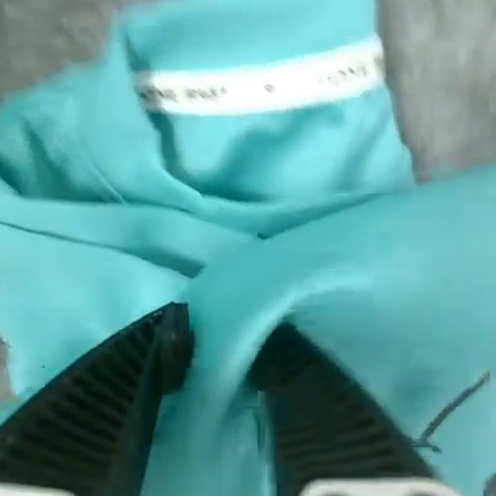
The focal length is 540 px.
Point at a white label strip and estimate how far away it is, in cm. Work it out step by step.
Pixel: (255, 86)
Edge pixels: (141, 101), (384, 65)
Apparent size = √((384 - 141)² + (101 - 65)²) = 246 px
Real size ≈ 6.7 cm
Depth = focal length · real size / apparent size = 540 · 6.7 / 246 = 14.7 cm
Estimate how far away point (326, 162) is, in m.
0.146
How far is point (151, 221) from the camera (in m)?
0.147
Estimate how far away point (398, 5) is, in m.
0.154
